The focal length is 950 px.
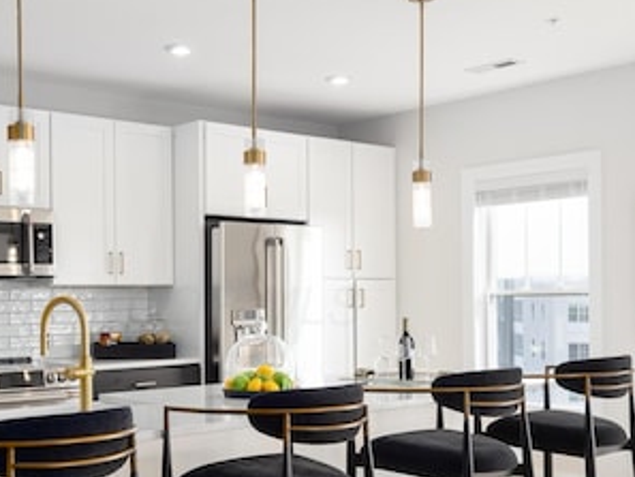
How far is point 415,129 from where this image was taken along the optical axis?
682cm

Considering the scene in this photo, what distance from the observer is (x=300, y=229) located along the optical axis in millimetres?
6084

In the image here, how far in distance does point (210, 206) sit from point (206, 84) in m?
0.75

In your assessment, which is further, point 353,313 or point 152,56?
point 353,313

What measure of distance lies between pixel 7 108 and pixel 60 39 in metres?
0.64

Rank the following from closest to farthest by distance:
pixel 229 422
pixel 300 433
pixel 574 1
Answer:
pixel 300 433
pixel 229 422
pixel 574 1

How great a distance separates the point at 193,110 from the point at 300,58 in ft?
4.51

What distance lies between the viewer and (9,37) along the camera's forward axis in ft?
15.5

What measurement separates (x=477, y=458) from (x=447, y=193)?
3641 millimetres

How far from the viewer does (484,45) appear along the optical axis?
519 centimetres

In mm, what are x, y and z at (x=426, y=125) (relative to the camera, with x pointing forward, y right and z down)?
(6855, 754, -790)

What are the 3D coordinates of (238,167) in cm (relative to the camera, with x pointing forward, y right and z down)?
(595, -50, -44)

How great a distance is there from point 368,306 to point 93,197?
213 cm

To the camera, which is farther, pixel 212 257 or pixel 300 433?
pixel 212 257

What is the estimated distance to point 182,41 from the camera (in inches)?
192

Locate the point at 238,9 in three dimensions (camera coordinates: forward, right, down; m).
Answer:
(4.40, -0.37, -1.04)

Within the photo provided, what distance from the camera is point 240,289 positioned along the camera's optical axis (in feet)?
18.8

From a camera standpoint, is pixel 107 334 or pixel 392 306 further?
pixel 392 306

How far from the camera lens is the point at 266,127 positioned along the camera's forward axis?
6897 millimetres

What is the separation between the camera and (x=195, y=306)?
569cm

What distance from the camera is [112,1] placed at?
4.23m

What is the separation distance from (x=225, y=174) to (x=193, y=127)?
0.35 meters

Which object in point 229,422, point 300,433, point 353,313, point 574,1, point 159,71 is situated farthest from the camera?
point 353,313
